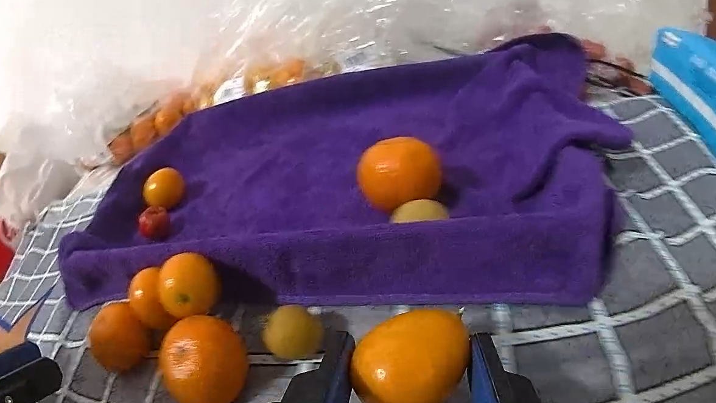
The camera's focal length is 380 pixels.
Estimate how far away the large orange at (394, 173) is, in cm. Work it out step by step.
Real size ≈ 4.3 cm
Endpoints: (359, 186), (439, 159)
Size in the image = √((439 − 359)² + (186 − 159)²) = 84 px
Distance from the camera = focal length × real size ÷ size in the image = 380 × 4.3 ÷ 84 = 19.5 cm
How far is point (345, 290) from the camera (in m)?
0.162
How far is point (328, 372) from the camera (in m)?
0.094
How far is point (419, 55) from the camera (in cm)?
32.2
